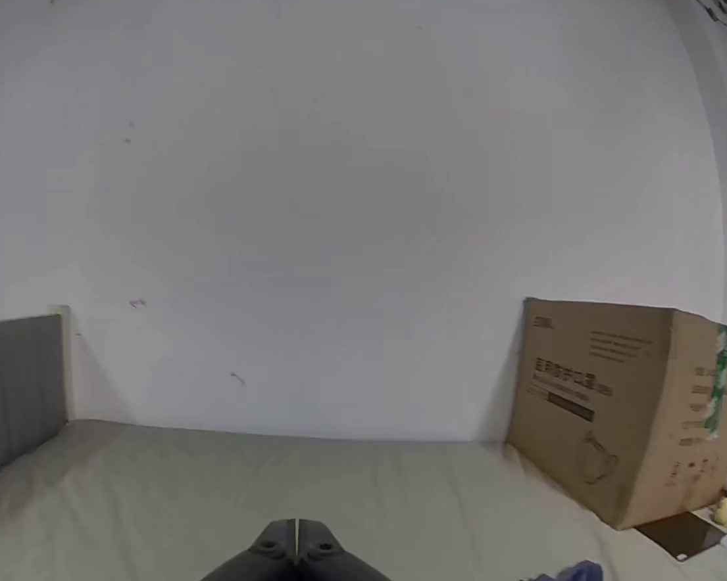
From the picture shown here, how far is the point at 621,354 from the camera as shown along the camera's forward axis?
76.1cm

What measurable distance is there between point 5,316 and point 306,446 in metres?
1.174

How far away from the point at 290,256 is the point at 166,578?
2.932 ft

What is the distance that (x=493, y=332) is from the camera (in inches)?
47.57

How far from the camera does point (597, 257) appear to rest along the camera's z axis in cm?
127.8

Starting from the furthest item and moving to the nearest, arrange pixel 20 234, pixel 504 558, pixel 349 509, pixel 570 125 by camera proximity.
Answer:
pixel 570 125, pixel 20 234, pixel 349 509, pixel 504 558

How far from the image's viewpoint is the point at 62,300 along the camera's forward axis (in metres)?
0.962

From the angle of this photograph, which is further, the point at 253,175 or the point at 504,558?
the point at 253,175

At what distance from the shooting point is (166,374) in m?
1.023

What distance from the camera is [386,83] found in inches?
45.53

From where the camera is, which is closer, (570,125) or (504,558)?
(504,558)

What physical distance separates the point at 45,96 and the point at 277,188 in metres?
1.023

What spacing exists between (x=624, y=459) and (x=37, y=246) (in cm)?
180.7

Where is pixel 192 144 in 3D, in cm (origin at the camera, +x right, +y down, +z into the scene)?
(-51.2, -48.2, 105.4)

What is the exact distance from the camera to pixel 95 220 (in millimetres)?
993

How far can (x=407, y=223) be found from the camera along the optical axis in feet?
3.807

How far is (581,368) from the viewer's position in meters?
0.898

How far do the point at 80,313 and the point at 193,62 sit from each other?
3.061 ft

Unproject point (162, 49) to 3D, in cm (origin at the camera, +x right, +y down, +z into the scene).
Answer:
(-64.4, -89.8, 103.9)

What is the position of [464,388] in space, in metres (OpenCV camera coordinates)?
(0.343, 0.311, 1.191)

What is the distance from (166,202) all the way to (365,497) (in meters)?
1.007

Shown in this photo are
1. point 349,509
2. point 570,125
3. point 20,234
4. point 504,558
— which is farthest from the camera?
point 570,125
